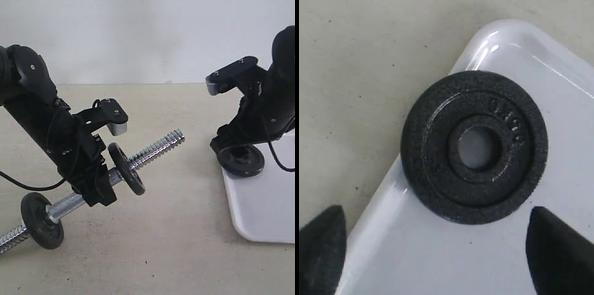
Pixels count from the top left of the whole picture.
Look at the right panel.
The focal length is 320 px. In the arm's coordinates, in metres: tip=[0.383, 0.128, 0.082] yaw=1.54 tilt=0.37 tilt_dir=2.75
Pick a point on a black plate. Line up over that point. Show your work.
Black plate: pixel (474, 147)
Where the gripper would land: (424, 197)
Gap right in the picture ≈ 0.031 m
Gap up in the picture ≈ 0.028 m
Picture right, in the arm's axes = (cos(yaw), sin(yaw)) = (cos(1.54), sin(1.54)) = (0.031, 1.000)
Picture up, in the arm's axes = (-sin(yaw), cos(yaw)) = (-1.000, 0.031)
Move = gap right × picture right + gap up × picture up = 0.031 × (0.031, 1.000) + 0.028 × (-1.000, 0.031) = (-0.027, 0.032) m
New position = tip + move = (0.383, 0.128) + (-0.027, 0.032) = (0.356, 0.160) m
Distance to move = √((-0.027)² + 0.032²) = 0.042 m
Already lined up (within 0.02 m)? 0.042 ≥ 0.02, so no
